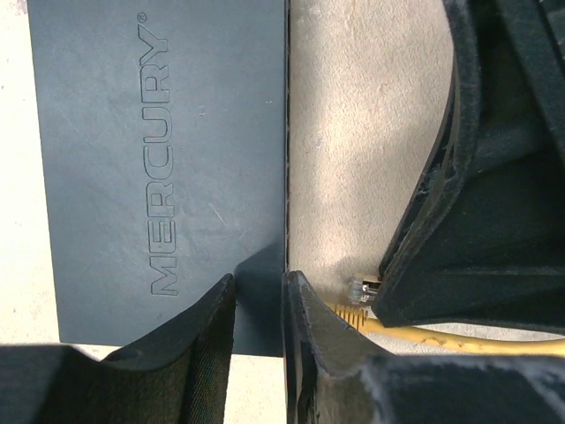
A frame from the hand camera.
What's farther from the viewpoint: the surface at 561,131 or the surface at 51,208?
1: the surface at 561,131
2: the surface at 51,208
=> 2
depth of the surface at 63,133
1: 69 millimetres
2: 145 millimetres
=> 2
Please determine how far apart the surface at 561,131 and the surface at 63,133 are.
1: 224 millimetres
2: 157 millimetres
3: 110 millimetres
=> 2
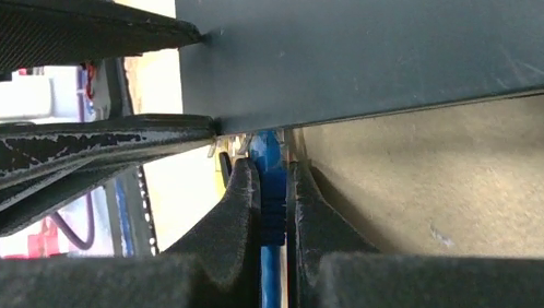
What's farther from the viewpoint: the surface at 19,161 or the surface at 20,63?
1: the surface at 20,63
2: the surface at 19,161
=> 1
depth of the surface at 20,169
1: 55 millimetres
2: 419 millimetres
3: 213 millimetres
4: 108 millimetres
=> 4
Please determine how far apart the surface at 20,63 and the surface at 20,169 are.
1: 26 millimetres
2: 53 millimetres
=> 2
